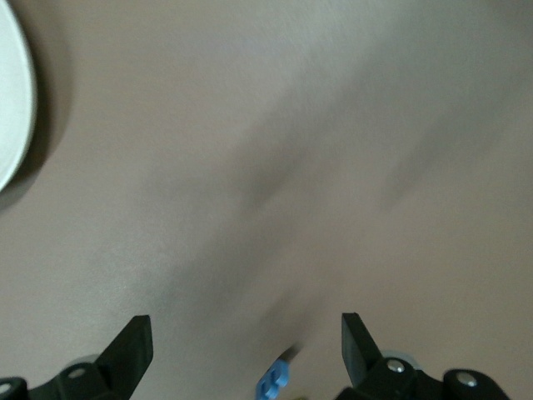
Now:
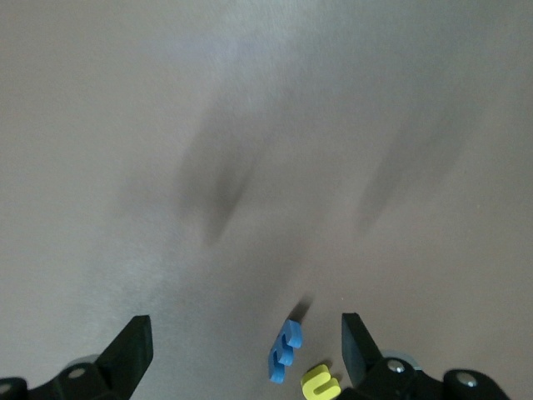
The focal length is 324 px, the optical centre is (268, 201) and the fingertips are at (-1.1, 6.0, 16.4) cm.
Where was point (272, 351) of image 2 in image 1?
[261, 382]
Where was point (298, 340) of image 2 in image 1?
[285, 379]
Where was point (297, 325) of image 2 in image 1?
[286, 366]
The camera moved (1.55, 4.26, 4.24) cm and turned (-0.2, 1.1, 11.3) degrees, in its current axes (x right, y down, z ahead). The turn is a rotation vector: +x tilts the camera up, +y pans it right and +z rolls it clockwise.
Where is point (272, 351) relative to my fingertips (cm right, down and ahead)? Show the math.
Same point in image 1: (261, 382)
Lens distortion: small
Without the rotation = (261, 382) rotated by (0.2, -1.1, -11.3) degrees = (290, 379)
Disparity in y = 379 - 351 = 28 px
Pixels from centre = 379 - 201 = 178 px
Depth = (focal length · move down - pixels from centre · move ahead) / disparity = (324 · 4.26 - 178 · 4.24) / 28 = (1380.24 - 754.72) / 28 = 625.52 / 28 = 22.3 cm
Right of the camera = (x - centre x) · depth / focal length = (272 - 268) · 22.3 / 324 = 0.3 cm
Down from the camera = (y - centre y) · depth / focal length = (351 - 201) · 22.3 / 324 = 10.3 cm
Offset = (right, down, depth) - fingertips = (0.3, 10.3, 22.3) - (-1.1, 6.0, 16.4) = (1.4, 4.3, 5.9) cm
Would the fingertips close on that exact spot? no
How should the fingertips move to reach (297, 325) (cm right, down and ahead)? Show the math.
Same point in image 1: (286, 366)
Lens distortion: small
Without the rotation = (286, 366) rotated by (0.2, -1.1, -11.3) degrees = (312, 358)
Disparity in y = 358 - 325 = 33 px
Pixels from centre = 358 - 201 = 157 px
Depth = (focal length · move down - pixels from centre · move ahead) / disparity = (324 · 4.26 - 157 · 4.24) / 33 = (1380.24 - 665.68) / 33 = 714.56 / 33 = 21.7 cm
Right of the camera = (x - centre x) · depth / focal length = (297 - 268) · 21.7 / 324 = 1.9 cm
Down from the camera = (y - centre y) · depth / focal length = (325 - 201) · 21.7 / 324 = 8.3 cm
Offset = (right, down, depth) - fingertips = (1.9, 8.3, 21.7) - (-1.1, 6.0, 16.4) = (3.0, 2.3, 5.3) cm
Would the fingertips close on that exact spot? no
